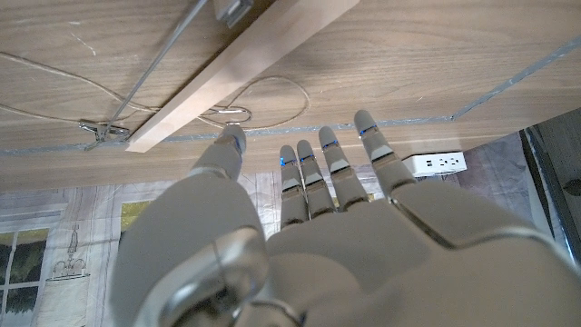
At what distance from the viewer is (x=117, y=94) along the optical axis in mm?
208

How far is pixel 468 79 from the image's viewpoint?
0.233m

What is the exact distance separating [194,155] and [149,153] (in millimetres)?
75

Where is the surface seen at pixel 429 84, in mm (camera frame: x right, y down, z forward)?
(167, -89, 235)

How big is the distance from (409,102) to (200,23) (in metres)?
0.260

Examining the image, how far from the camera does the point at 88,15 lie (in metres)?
0.131

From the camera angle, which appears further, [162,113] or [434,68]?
[162,113]

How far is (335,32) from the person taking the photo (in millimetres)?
158

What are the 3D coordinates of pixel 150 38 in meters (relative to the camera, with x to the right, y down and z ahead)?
(-0.101, -0.089, 0.150)

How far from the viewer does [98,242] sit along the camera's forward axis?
530 mm

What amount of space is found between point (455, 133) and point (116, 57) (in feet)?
1.727

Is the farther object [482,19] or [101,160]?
[101,160]

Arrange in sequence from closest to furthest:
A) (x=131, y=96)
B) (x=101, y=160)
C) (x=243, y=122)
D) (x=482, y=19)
(x=482, y=19) → (x=131, y=96) → (x=243, y=122) → (x=101, y=160)

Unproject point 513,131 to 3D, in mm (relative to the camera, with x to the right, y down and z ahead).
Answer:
(468, -71, 417)

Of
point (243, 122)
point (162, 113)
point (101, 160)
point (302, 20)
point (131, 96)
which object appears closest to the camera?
point (302, 20)

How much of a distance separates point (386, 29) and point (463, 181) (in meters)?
0.599

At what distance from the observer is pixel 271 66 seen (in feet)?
0.614

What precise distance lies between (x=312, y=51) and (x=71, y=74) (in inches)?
8.29

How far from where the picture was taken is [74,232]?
0.537 meters

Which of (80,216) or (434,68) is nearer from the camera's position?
(434,68)

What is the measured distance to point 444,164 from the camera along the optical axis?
51.2 cm

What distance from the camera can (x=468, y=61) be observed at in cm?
20.2

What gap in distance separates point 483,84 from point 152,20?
1.136 ft
